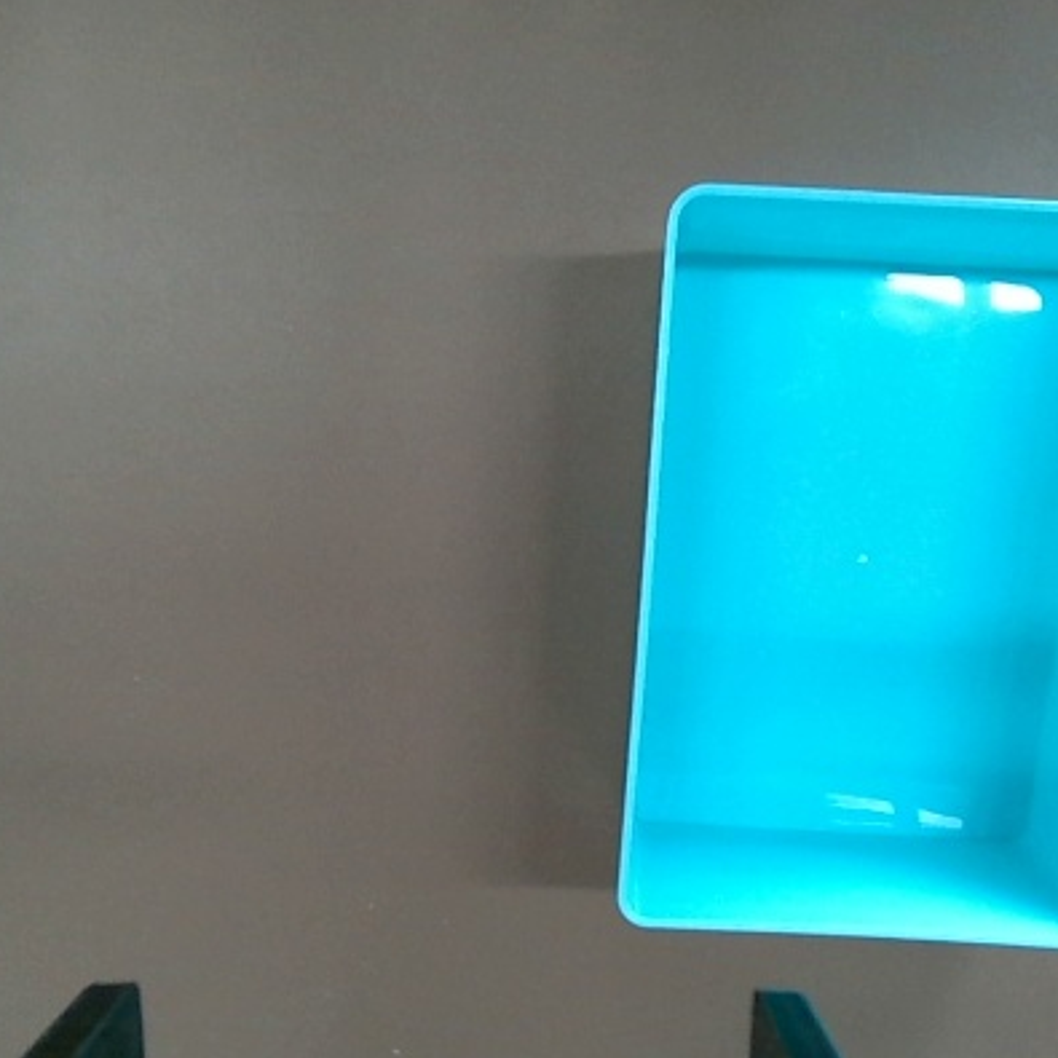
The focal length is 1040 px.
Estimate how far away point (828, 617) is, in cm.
54.3
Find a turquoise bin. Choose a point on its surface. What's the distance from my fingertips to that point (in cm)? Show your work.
Where the fingertips would meet: at (458, 1013), depth ≈ 16.4 cm
Turquoise bin: at (944, 443), depth ≈ 52.3 cm
Ahead = object depth - fingertip depth = 52.3 - 16.4 = 35.9 cm
Right of the fingertips ≈ 22.2 cm
Down from the fingertips ≈ -15.8 cm
Distance = √(ahead² + right² + down²) = √(35.9² + 22.2² + (-15.8)²) = 45.1 cm
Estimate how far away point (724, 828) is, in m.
0.568
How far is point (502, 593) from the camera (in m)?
0.546
